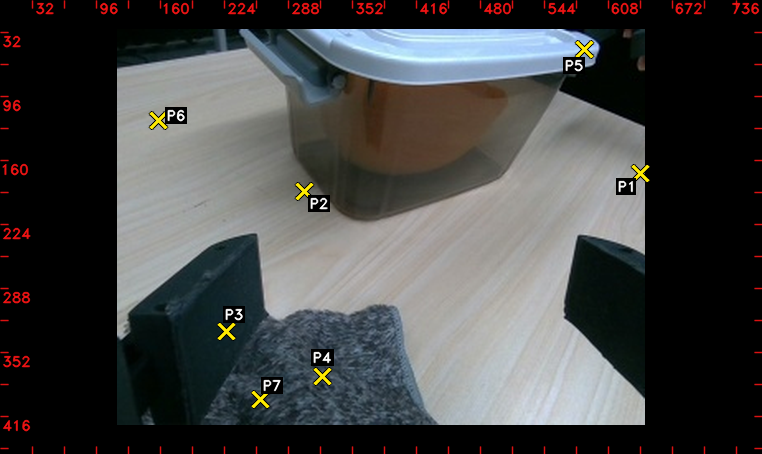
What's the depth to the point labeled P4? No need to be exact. I'd say 15 centimetres.
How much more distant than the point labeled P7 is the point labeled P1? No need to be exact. The point labeled P1 is farther by 28 centimetres.
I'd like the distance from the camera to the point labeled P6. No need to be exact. The point labeled P6 sits about 34 centimetres away.
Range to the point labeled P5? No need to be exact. About 26 centimetres.
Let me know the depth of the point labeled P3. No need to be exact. Estimated at 7 centimetres.
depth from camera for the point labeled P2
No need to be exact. Somewhere near 30 centimetres.
